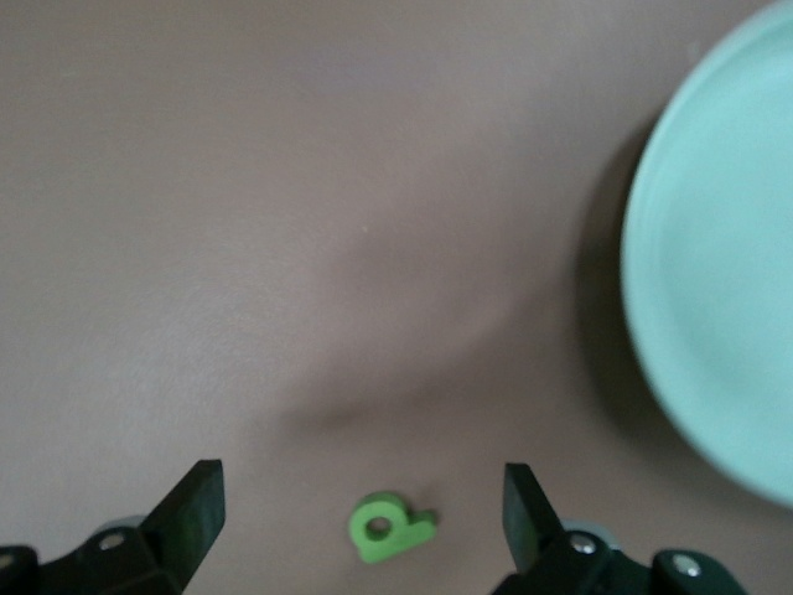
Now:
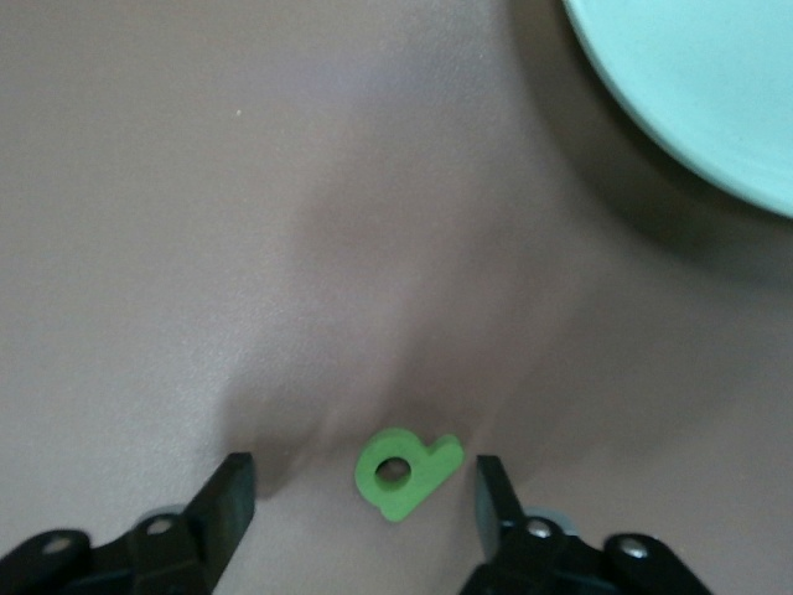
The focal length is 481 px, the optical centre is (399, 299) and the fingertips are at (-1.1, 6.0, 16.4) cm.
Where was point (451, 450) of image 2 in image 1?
[426, 526]
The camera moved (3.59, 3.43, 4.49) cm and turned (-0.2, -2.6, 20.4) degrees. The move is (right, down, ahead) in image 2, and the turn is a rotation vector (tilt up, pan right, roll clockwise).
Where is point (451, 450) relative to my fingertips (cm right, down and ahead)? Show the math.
Match in image 1: (426, 526)
Lens distortion: small
Without the rotation = (426, 526) rotated by (0.2, 2.6, -20.4) degrees = (525, 498)
Parallax in x = 525 - 451 = 74 px
Pixels from centre = 525 - 399 = 126 px
Depth = (focal length * move right - pixels from centre * move ahead) / parallax = (481 * 3.59 - 126 * 4.49) / 74 = (1726.79 - 565.74) / 74 = 1161.05 / 74 = 15.7 cm
Right of the camera = (x - centre x) * depth / focal length = (451 - 399) * 15.7 / 481 = 1.7 cm
Down from the camera = (y - centre y) * depth / focal length = (450 - 299) * 15.7 / 481 = 4.9 cm
From the fingertips = (right, down, depth) - fingertips = (1.7, 4.9, 15.7) - (-1.1, 6.0, 16.4) = (2.8, -1.1, -0.7) cm
Between the fingers? maybe
